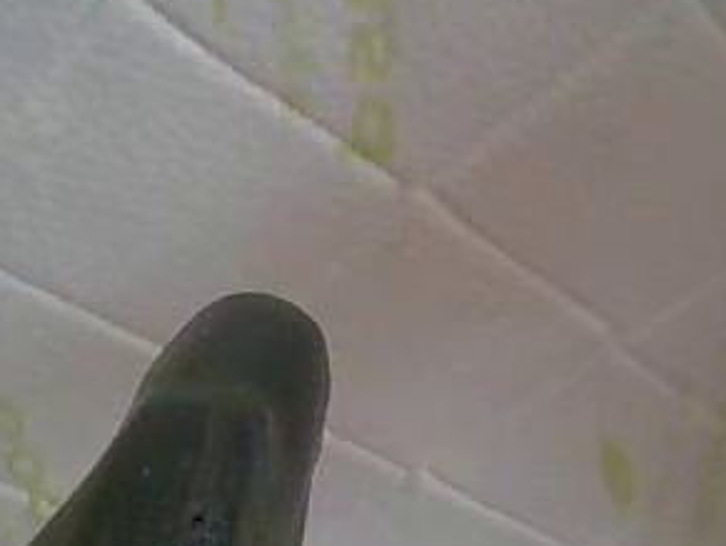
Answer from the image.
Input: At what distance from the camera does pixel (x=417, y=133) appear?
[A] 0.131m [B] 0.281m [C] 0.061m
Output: B
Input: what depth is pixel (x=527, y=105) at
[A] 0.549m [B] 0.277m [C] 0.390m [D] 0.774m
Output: B
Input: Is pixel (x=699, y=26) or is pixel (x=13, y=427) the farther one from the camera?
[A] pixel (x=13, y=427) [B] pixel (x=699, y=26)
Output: A
